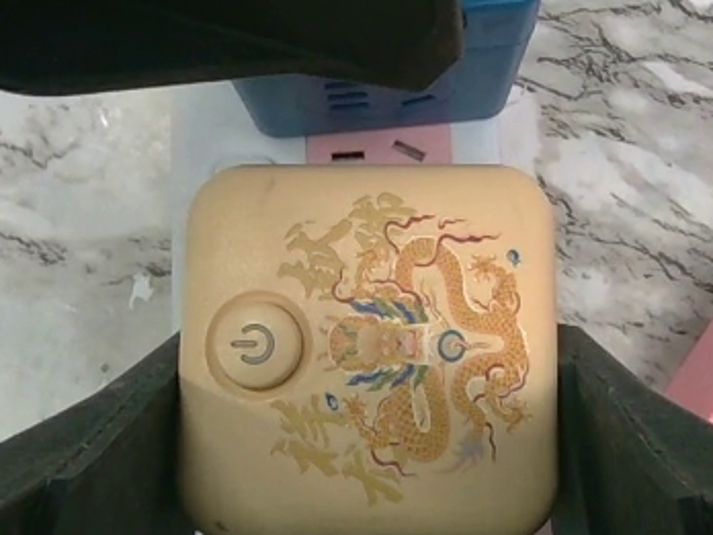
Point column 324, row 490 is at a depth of 11.4 centimetres.
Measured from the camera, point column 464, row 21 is 13.3 centimetres away.
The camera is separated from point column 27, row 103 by 23.0 centimetres.
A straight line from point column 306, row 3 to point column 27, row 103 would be 14.8 centimetres long.
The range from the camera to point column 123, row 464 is 10.1 centimetres.
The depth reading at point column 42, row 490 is 8.2 centimetres.
